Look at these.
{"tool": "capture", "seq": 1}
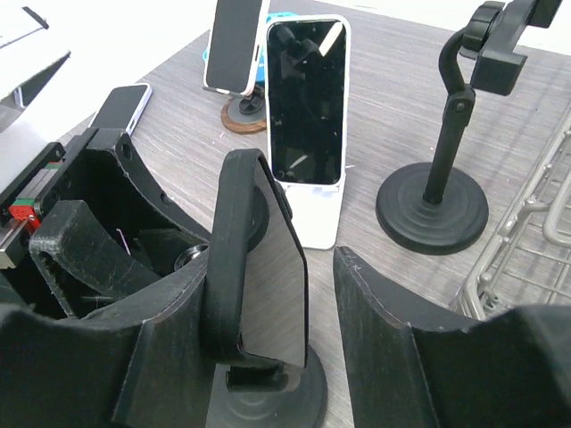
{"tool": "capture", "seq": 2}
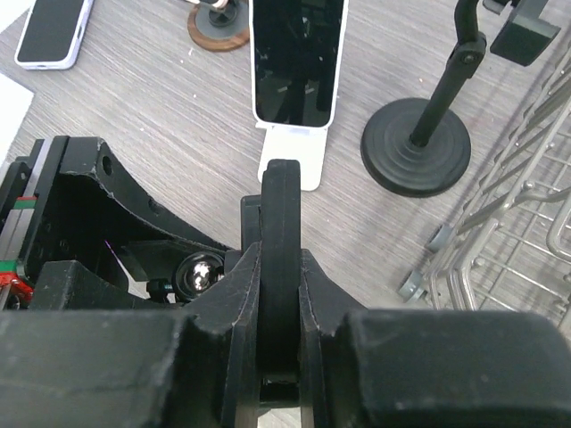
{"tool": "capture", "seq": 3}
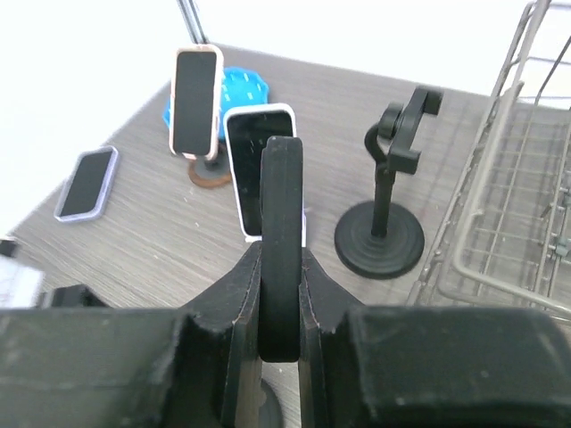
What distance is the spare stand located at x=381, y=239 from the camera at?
Looks like 43.0 centimetres.
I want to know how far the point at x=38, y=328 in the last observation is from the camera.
Approximately 3.3 centimetres.
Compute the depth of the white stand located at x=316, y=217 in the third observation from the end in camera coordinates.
I'd say 38.2 centimetres.
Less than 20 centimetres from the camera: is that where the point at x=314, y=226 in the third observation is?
Nope
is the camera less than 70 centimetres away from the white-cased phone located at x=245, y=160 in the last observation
Yep
